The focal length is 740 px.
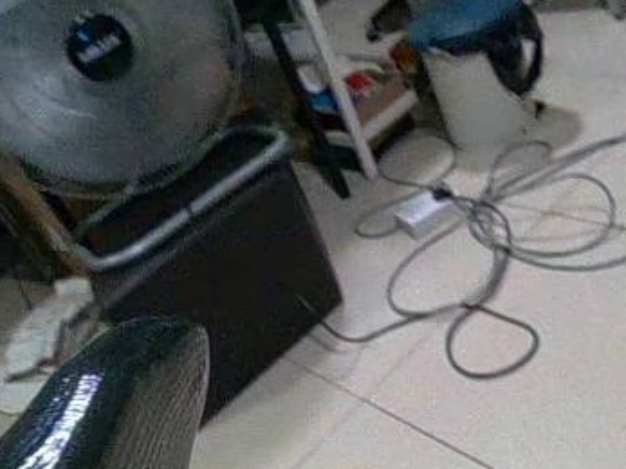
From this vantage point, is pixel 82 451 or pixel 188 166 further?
pixel 188 166

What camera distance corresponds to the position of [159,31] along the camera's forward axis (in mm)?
1155

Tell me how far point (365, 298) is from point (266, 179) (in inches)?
12.11

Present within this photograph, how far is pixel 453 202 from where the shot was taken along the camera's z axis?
1482mm

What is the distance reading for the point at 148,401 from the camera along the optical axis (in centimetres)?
8.0

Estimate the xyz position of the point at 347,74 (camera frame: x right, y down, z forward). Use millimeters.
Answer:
(83, -372, 1750)

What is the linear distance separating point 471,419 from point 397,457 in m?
0.121

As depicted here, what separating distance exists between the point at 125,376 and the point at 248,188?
115.4 centimetres

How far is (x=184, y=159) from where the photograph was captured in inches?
49.19

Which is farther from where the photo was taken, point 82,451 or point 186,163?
point 186,163

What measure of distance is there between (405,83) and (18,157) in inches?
37.22

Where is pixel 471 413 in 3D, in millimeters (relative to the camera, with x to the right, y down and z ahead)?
(234, 265, 1060)

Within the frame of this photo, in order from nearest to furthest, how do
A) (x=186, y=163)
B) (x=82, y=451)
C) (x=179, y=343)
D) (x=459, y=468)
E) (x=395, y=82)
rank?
(x=82, y=451), (x=179, y=343), (x=459, y=468), (x=186, y=163), (x=395, y=82)

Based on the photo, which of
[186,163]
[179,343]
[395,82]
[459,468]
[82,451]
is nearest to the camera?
[82,451]

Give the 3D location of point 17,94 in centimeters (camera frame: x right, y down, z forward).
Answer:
(-41.1, -19.4, 109.1)

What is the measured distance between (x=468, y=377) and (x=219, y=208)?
1.569ft

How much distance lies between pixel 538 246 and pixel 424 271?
214 millimetres

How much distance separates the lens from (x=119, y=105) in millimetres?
1150

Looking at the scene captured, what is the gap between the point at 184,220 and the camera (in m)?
1.188

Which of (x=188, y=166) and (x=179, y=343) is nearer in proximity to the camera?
(x=179, y=343)

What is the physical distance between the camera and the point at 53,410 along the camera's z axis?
7.3 cm

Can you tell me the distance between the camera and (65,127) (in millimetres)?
1125

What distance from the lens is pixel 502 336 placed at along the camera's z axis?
1.160m
